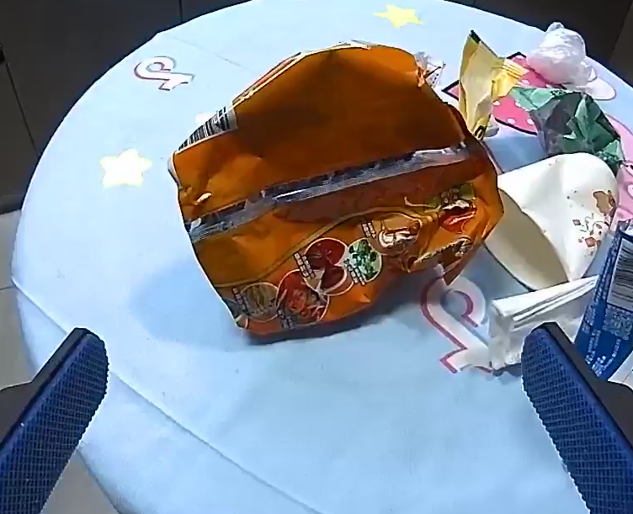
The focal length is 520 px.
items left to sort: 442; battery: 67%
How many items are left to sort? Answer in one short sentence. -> There are 442 items left to sort.
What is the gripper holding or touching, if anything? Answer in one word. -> Nothing
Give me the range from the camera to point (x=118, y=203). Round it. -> Roughly 31 cm.
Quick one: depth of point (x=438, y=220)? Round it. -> 26 cm, roughly.
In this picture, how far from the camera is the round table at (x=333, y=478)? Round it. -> Depth: 22 cm.
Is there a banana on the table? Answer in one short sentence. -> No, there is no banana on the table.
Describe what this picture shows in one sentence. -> A crumpled orange food packet lies on a round table with a light blue patterned cover, with a paper cup and other crumpled wrappers to its right and two blue gripper fingers in the foreground.
